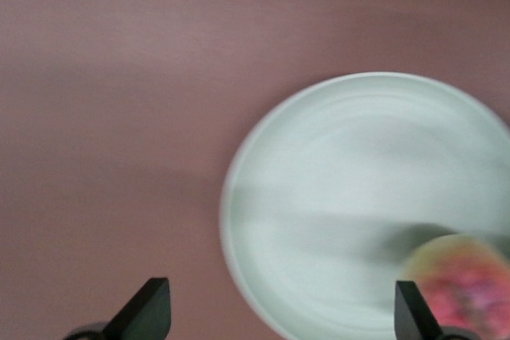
If someone said the camera shows the peach on the gripper's left, would you agree or disagree?
disagree
If the gripper must avoid moving toward the peach, should it shift right or left in the camera image?
left
